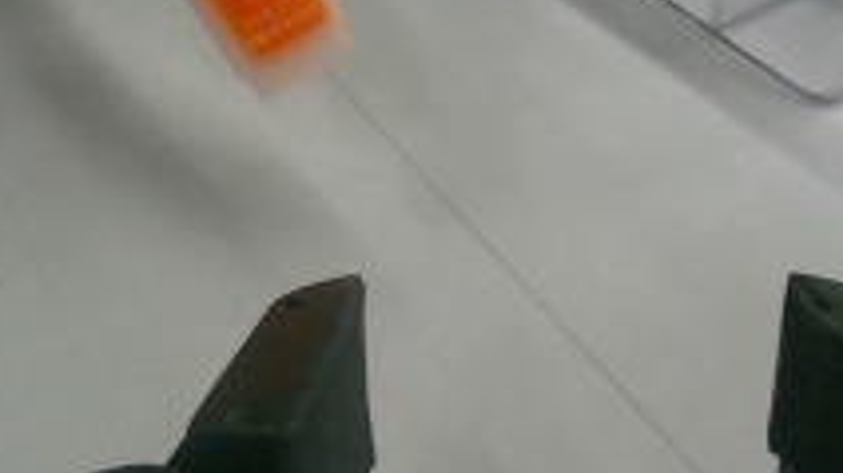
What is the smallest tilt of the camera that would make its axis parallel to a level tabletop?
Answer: 48 deg.
